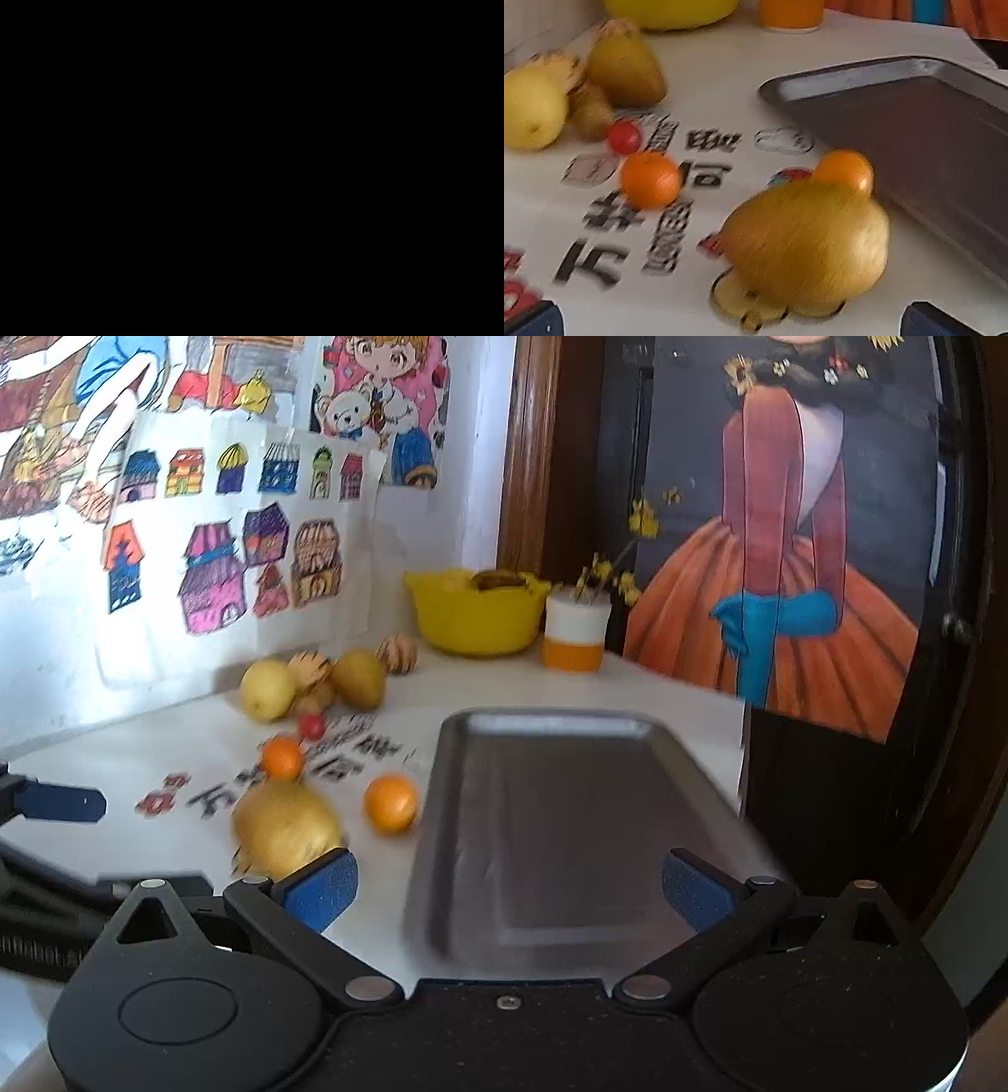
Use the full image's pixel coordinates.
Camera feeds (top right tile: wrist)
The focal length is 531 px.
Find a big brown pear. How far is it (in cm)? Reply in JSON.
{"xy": [810, 251], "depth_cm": 19.5}
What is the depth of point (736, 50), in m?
0.533
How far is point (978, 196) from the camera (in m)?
0.294
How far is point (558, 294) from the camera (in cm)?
22.5
